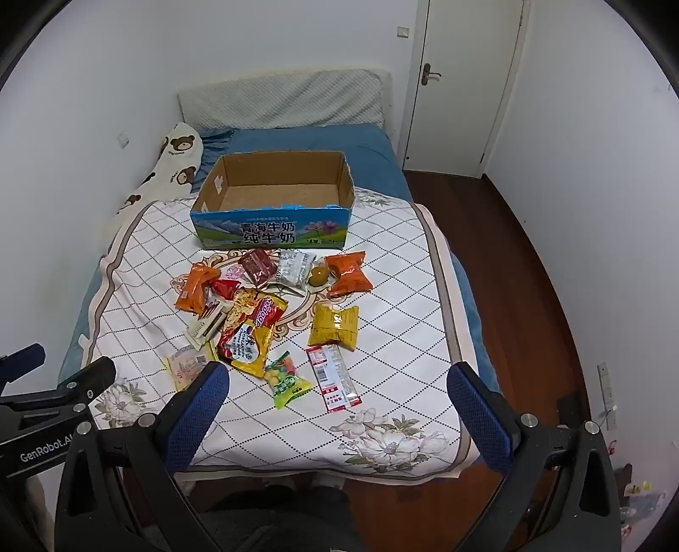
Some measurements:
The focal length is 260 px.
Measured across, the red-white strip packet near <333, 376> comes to 0.054 metres.
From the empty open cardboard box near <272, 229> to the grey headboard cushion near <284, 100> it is 1.620 metres.
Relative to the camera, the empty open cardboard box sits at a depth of 0.498 metres.
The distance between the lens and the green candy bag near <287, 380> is 0.420 metres.
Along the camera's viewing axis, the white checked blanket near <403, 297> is 0.519 metres out.
